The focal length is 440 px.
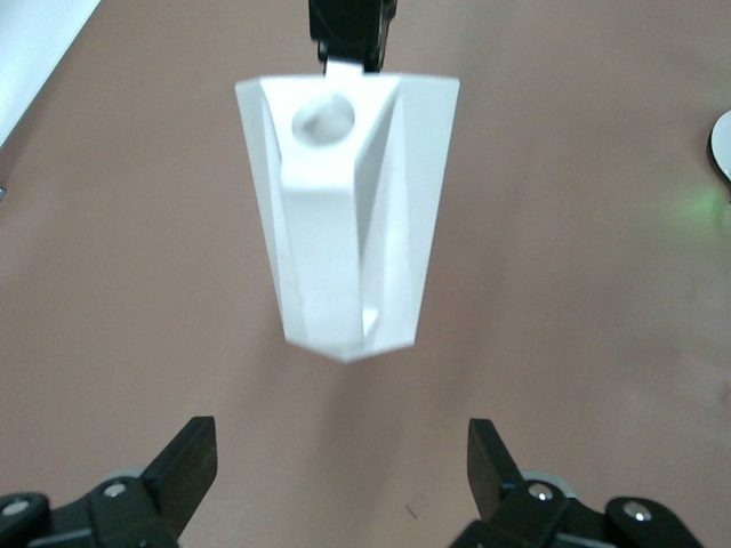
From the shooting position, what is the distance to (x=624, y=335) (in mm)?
603

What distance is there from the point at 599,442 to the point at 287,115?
56.8 centimetres

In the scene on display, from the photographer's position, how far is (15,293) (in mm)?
552

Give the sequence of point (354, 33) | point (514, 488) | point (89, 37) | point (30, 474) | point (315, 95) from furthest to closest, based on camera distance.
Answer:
point (89, 37), point (30, 474), point (354, 33), point (315, 95), point (514, 488)

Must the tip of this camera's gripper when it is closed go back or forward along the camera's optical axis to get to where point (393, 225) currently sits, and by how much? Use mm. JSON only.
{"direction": "forward", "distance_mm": 89}

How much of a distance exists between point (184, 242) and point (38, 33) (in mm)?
381

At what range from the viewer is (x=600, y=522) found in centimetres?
10.1

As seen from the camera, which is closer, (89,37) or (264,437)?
(264,437)

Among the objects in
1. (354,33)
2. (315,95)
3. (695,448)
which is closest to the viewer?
(315,95)

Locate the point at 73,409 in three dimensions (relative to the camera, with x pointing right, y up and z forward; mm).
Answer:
(-356, -157, 529)

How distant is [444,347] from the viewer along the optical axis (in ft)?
1.901

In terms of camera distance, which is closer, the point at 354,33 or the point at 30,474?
the point at 354,33

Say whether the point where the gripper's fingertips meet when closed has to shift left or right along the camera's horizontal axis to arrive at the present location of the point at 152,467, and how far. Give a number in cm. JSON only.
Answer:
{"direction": "left", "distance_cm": 4.8}

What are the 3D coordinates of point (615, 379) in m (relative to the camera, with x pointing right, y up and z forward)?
(0.329, -0.135, 0.588)

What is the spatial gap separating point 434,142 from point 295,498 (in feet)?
1.500

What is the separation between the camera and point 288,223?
22.9cm

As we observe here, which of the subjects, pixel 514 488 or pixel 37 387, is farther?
pixel 37 387

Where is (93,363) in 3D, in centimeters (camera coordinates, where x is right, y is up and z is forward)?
(-34.0, -10.5, 54.1)

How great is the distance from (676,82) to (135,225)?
84.2cm

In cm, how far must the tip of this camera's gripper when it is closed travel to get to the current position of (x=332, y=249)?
10.3

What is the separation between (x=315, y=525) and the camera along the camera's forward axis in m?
0.523

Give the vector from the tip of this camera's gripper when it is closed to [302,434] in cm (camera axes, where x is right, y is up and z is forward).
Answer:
(-7.2, -12.9, 37.9)

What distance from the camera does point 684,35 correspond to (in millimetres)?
719

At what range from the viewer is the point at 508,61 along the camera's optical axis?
0.681m

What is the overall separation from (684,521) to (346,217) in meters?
0.629

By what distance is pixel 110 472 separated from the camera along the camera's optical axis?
1.699 ft

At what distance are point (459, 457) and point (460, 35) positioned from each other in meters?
0.617
